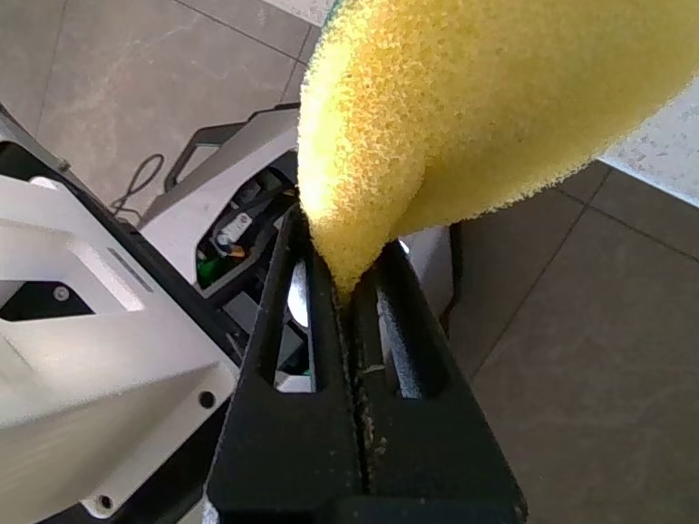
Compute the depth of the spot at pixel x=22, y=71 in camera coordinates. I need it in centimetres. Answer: About 155.1 centimetres.
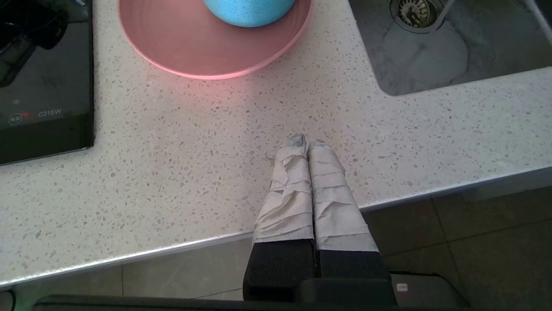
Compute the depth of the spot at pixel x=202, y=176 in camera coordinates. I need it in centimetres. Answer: About 27.0 centimetres.
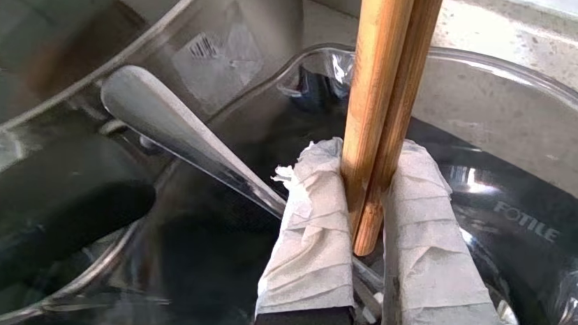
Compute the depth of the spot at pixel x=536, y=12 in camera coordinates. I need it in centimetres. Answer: About 25.1 centimetres.
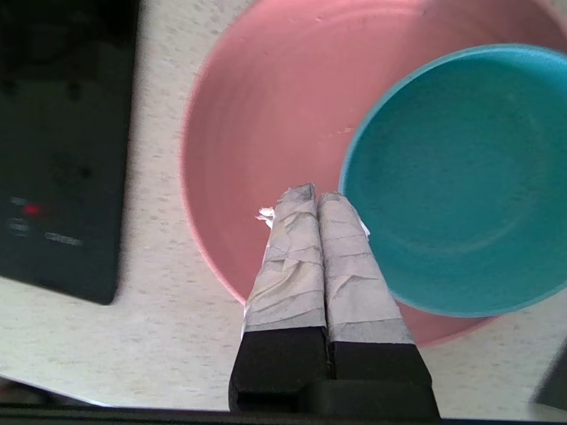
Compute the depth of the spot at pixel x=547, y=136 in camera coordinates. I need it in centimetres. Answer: About 18.9 centimetres.
